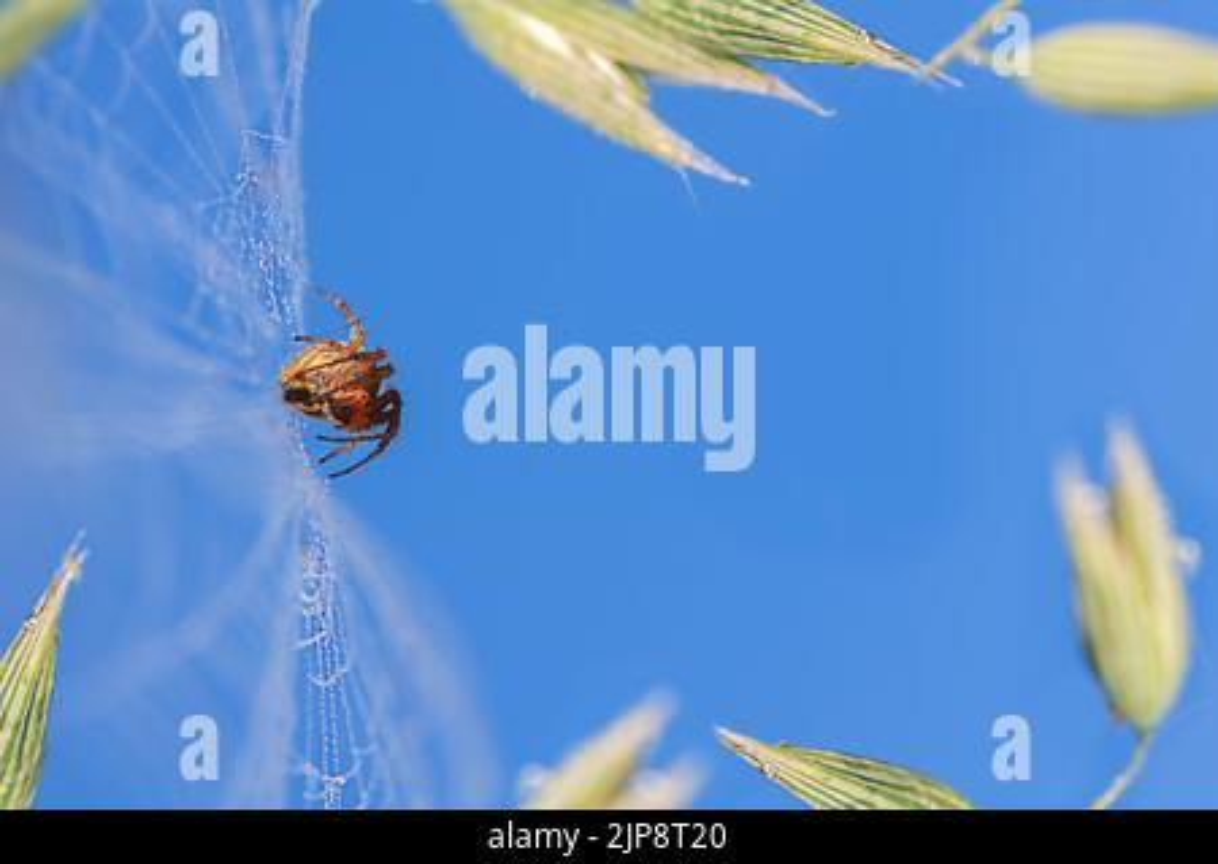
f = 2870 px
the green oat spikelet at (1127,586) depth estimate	191 mm
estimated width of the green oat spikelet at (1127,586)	7 mm
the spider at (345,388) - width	7 mm
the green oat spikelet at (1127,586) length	20 mm
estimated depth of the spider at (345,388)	197 mm
